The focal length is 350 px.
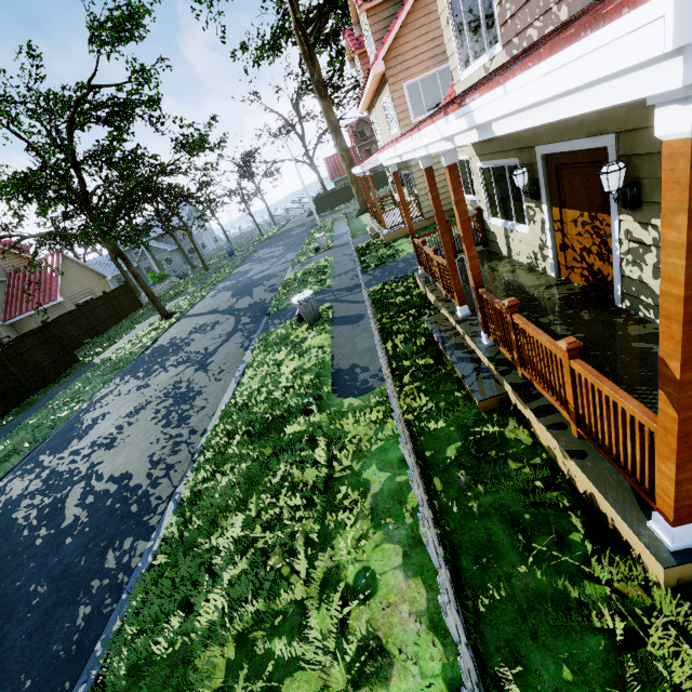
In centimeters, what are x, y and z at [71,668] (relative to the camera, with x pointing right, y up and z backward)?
(-312, -368, -394)

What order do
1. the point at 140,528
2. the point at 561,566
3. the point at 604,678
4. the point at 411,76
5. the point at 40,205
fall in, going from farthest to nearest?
the point at 40,205 → the point at 411,76 → the point at 140,528 → the point at 561,566 → the point at 604,678

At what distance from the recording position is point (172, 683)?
3.33 metres

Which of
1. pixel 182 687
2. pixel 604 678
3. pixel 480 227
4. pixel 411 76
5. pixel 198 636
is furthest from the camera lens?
pixel 411 76

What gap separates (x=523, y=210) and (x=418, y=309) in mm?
2959

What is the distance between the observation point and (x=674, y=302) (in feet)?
5.44

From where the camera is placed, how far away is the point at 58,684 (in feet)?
12.6

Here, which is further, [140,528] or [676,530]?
[140,528]

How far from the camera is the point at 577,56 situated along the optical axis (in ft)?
4.78

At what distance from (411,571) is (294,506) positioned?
79.7 inches

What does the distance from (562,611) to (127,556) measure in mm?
5627

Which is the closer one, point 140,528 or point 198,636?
point 198,636

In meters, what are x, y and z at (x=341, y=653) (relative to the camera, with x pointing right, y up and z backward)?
(-0.04, -2.70, -3.04)

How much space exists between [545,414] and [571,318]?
6.85ft

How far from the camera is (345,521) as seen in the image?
4.14 metres

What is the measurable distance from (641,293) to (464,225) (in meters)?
2.41

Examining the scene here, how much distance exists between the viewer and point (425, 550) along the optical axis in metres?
3.37

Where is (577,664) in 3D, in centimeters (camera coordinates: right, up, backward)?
(157, -216, -235)

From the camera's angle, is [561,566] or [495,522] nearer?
[561,566]

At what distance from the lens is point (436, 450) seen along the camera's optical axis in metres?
4.39

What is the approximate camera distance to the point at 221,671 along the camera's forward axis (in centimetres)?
338

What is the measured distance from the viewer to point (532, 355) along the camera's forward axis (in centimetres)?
384

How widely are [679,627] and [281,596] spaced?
337 centimetres
